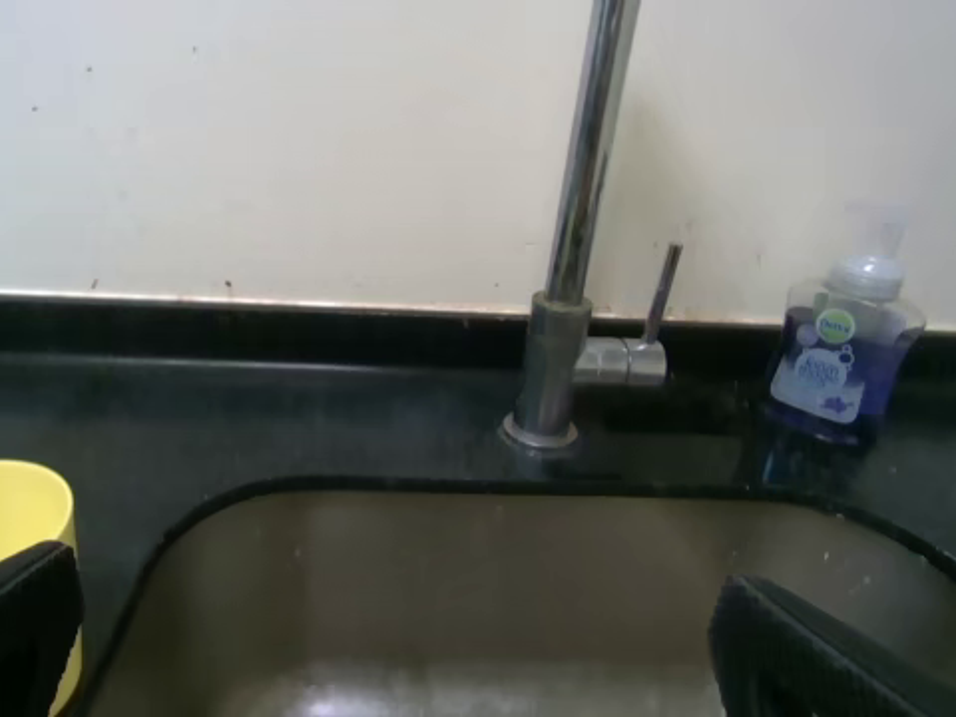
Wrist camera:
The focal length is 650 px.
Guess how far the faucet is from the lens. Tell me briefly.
33.1 centimetres, roughly.

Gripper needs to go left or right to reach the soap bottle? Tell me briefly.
Right for the soap bottle.

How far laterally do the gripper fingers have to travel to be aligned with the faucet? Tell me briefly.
7.2 centimetres to the right, more or less.

